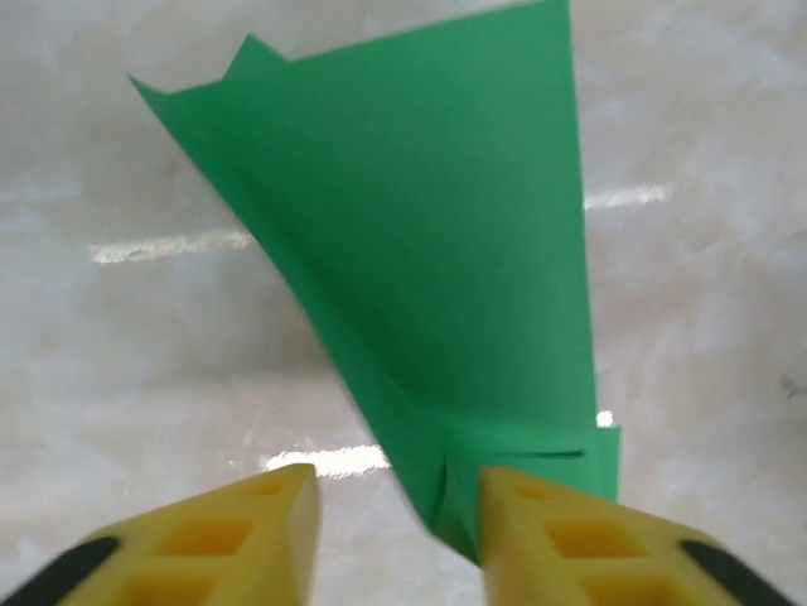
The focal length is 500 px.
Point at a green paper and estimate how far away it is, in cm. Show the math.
Location: (399, 169)
Endpoints: (351, 47), (406, 492)
Span in pixels = √((406 − 351)² + (492 − 47)²) = 448 px
Physical span ≈ 11.6 cm
Depth = focal length × physical span / span in pixels = 500 × 11.6 / 448 = 12.9 cm
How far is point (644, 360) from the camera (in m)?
0.14
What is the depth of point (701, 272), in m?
0.14
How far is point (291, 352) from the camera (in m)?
0.13
